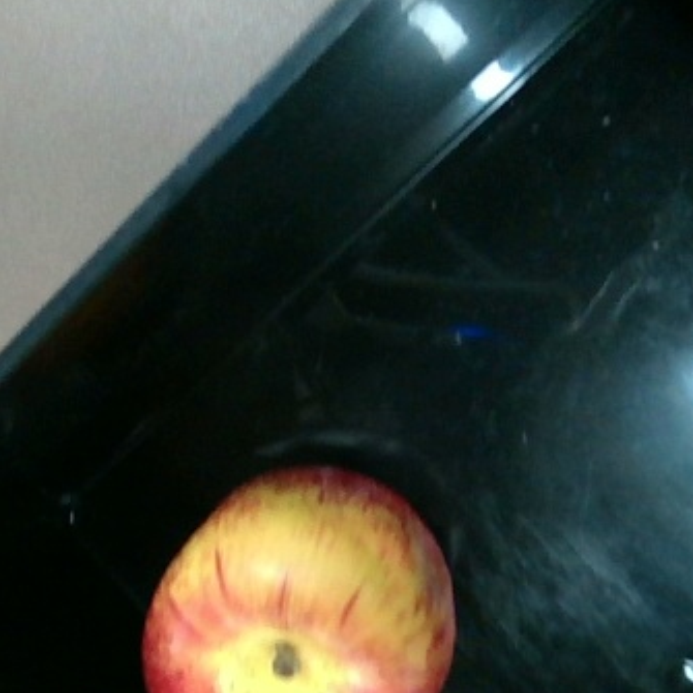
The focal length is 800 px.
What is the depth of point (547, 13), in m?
0.19
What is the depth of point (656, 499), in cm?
21.2
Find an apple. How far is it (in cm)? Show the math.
Position in the image: (300, 617)
Endpoints: (161, 583), (441, 688)
Size in the image = sqrt((441 - 161)^2 + (688 - 583)^2) = 299 px
True size: about 6.2 cm
Depth = focal length * true size / size in the image = 800 * 6.2 / 299 = 16.6 cm
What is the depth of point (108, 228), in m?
0.23
